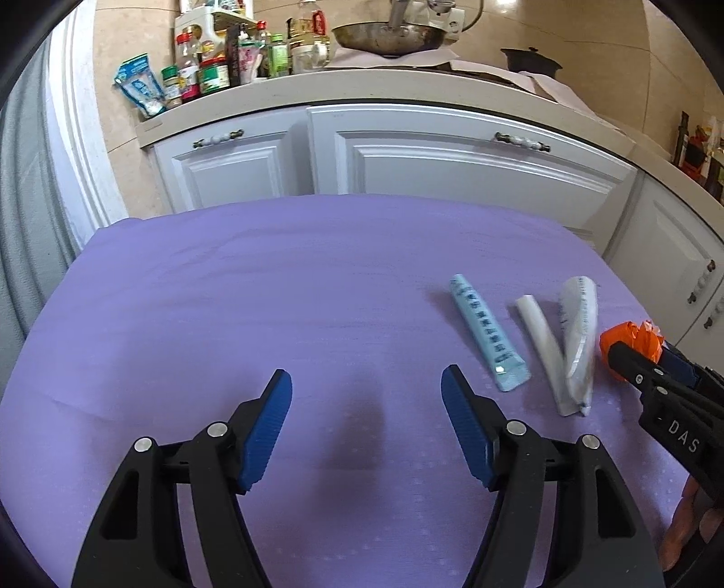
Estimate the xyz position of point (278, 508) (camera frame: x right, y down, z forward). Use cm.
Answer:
(-4.3, 10.0, 10.4)

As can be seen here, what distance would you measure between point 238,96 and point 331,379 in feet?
1.745

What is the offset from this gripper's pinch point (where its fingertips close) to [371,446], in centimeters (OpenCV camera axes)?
(0.3, 3.8, -0.1)

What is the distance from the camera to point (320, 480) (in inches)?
4.56

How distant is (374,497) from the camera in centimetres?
11.0

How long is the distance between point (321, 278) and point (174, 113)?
1.785ft

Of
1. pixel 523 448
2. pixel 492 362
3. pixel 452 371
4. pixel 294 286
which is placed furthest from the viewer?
pixel 294 286

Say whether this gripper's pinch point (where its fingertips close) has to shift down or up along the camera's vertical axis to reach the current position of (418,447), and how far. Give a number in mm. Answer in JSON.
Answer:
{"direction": "down", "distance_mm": 39}

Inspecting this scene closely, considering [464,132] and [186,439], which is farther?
[464,132]

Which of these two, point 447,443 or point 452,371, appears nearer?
point 452,371

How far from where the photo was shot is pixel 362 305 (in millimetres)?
199

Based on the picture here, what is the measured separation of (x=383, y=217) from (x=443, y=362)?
176 mm

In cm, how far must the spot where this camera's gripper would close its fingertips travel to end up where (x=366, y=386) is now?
2.7

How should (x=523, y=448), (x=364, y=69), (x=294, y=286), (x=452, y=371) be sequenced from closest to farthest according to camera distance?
(x=523, y=448)
(x=452, y=371)
(x=294, y=286)
(x=364, y=69)

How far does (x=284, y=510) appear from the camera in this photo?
103 millimetres

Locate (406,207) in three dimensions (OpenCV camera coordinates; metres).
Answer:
(0.046, -0.108, 0.296)

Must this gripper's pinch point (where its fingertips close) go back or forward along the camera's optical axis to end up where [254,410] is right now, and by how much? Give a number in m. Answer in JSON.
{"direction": "back", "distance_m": 0.046}

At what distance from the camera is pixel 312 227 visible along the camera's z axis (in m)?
0.273

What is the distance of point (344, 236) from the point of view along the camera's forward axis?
261mm

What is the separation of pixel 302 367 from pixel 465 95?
1.686ft

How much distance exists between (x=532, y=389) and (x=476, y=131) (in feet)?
1.478

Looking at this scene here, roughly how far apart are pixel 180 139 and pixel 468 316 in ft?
2.090

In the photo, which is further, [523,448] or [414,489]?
[414,489]

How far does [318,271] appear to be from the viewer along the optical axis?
225 mm

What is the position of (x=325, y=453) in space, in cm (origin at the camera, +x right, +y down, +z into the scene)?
(-2.0, 7.6, 12.6)

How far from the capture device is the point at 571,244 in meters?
0.268

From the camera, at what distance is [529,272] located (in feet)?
0.738
